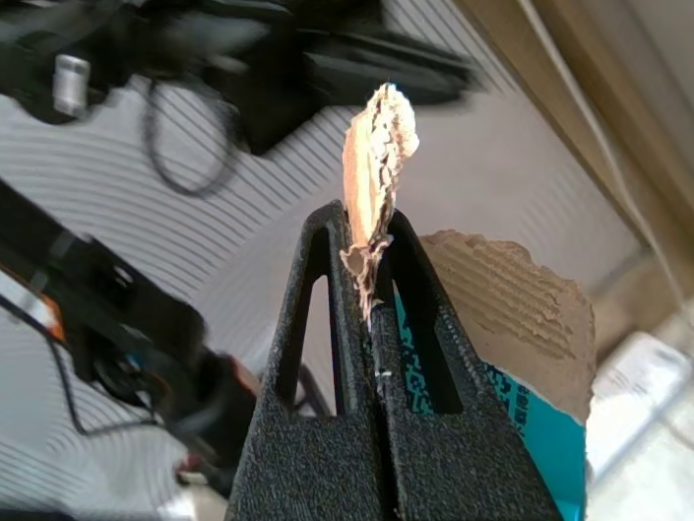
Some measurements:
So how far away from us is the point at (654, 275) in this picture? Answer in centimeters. By my estimate, the point at (654, 275) is 85 centimeters from the camera.
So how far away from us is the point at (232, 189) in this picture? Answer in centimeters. By my estimate, the point at (232, 189) is 64 centimeters from the camera.
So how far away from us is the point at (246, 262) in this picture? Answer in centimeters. By my estimate, the point at (246, 262) is 69 centimeters from the camera.
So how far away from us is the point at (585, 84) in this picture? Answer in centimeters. By my estimate, the point at (585, 84) is 62 centimeters from the camera.
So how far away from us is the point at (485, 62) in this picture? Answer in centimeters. By my estimate, the point at (485, 62) is 65 centimeters from the camera.
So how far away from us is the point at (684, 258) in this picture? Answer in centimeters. By my estimate, the point at (684, 258) is 83 centimeters from the camera.
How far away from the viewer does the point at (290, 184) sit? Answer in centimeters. The point at (290, 184) appears at a camera distance of 66 centimeters.
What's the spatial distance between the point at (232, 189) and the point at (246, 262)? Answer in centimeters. A string stretched from the point at (232, 189) to the point at (246, 262) would measure 9 centimeters.
